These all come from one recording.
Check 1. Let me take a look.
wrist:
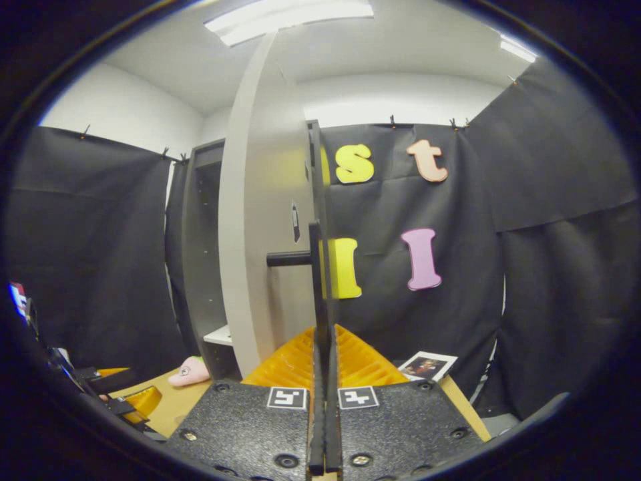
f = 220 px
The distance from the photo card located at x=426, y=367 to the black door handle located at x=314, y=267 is 66.3 centimeters.
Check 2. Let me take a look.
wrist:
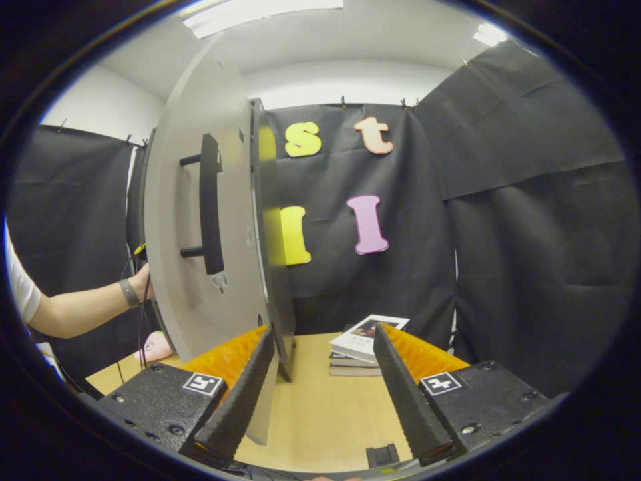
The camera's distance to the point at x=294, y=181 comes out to 88.1 centimeters.
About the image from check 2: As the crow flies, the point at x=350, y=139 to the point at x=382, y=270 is 68.4 centimeters.
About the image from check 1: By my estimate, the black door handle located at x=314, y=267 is 12.0 centimeters from the camera.
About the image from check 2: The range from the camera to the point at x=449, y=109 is 63.6 centimeters.
